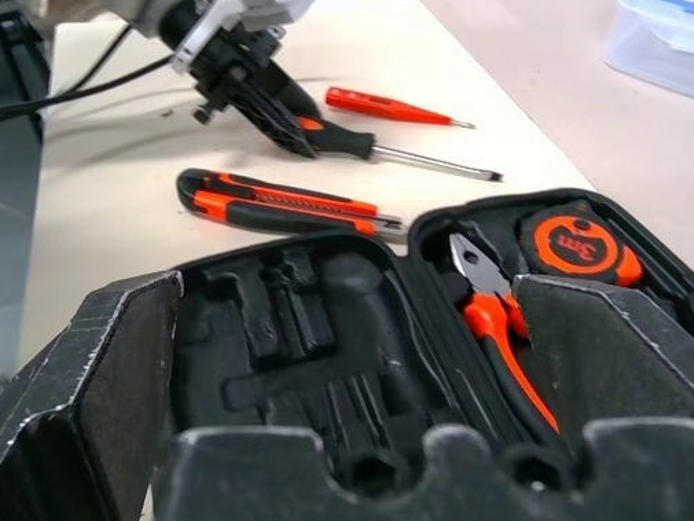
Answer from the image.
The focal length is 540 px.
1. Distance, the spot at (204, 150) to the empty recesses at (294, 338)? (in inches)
7.7
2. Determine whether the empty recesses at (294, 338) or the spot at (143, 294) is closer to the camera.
spot at (143, 294)
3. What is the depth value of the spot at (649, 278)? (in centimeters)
30.3
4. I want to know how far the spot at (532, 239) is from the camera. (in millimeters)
314
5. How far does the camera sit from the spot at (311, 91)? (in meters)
0.471
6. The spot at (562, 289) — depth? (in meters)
0.087
